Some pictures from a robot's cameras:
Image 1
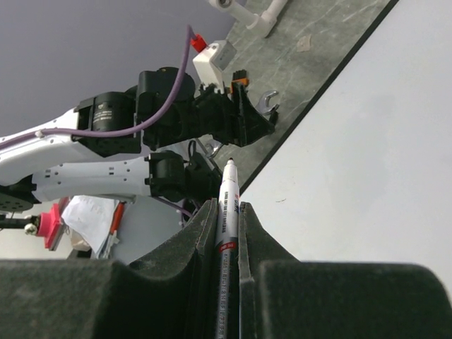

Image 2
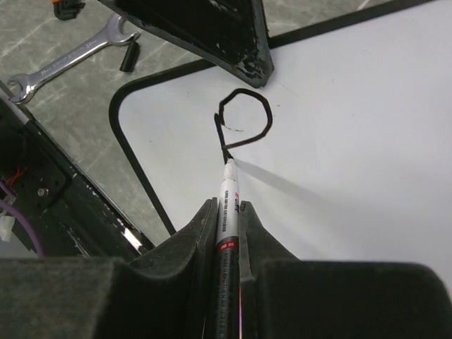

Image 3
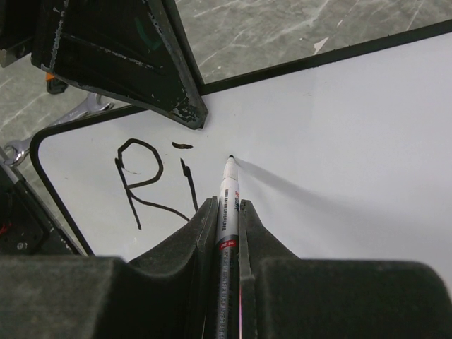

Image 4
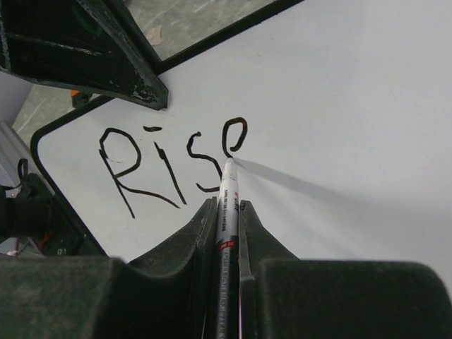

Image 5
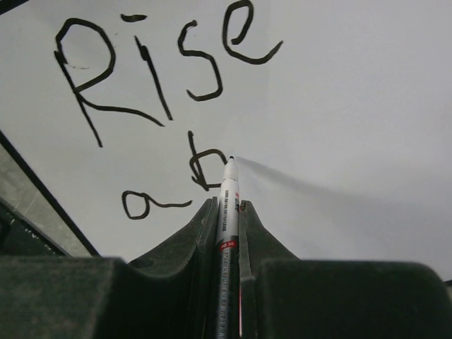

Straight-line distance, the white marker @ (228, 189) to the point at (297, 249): 11 centimetres.
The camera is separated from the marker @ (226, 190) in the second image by 15 centimetres.
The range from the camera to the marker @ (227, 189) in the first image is 15 centimetres.
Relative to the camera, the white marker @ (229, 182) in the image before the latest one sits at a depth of 16 centimetres.
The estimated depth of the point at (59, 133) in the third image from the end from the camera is 21 centimetres.
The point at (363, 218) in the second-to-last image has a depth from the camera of 18 centimetres.
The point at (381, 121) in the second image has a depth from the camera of 17 centimetres.
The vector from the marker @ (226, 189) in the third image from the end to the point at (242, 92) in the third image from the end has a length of 6 centimetres.
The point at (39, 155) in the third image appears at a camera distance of 22 centimetres.
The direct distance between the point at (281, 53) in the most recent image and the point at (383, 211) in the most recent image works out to 13 centimetres.
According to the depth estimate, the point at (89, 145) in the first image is 43 centimetres from the camera.
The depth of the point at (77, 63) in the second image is 43 centimetres.
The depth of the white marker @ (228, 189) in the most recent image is 15 centimetres.
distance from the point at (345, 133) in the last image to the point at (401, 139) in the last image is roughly 4 centimetres
